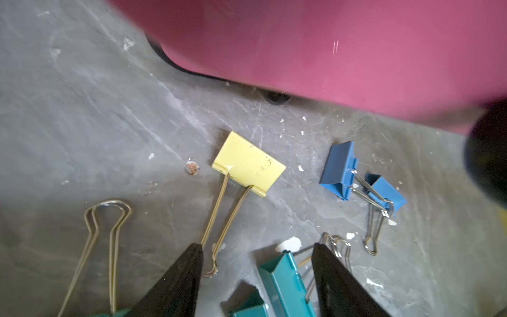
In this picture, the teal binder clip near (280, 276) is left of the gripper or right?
From what I can see, right.

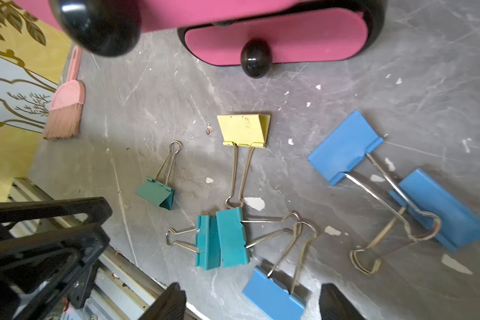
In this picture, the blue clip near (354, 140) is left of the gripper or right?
From what I can see, right.

